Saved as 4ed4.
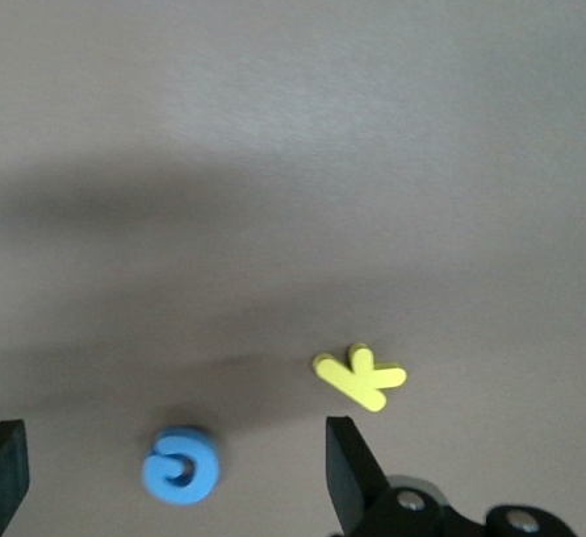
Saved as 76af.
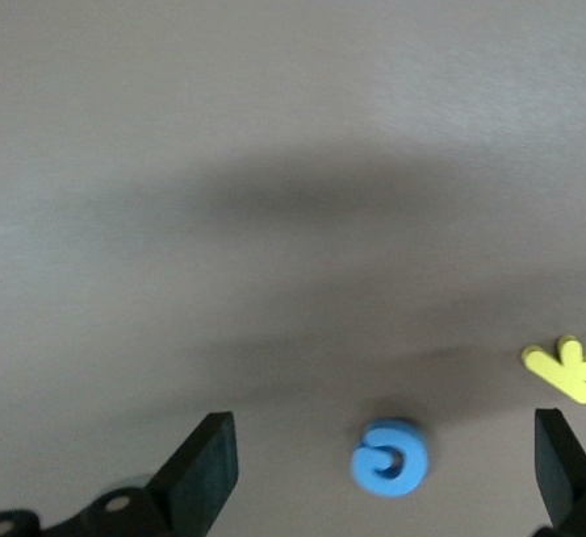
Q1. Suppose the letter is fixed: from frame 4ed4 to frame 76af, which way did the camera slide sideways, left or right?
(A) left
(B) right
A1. (A) left

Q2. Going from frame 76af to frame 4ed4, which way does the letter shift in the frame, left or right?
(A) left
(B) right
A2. (A) left

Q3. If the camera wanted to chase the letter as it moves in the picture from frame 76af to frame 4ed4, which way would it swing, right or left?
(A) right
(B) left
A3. (B) left

